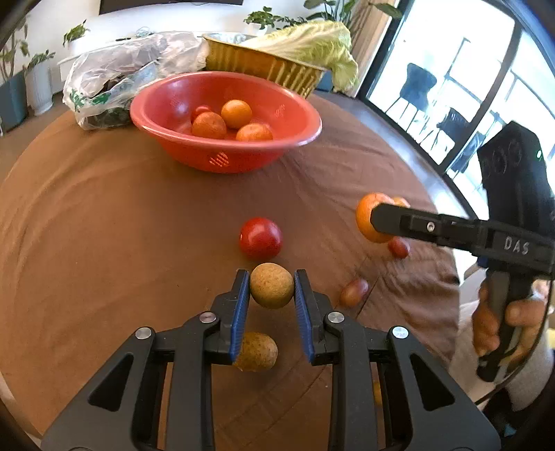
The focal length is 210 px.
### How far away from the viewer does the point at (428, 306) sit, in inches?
Around 6.5 inches

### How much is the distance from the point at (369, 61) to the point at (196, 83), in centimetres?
Around 262.5 centimetres

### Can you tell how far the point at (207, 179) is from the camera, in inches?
Around 7.5 inches

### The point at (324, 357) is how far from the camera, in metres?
Around 0.066 metres

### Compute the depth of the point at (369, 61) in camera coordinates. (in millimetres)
Around 1780 millimetres

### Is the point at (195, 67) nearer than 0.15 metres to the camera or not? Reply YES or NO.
NO

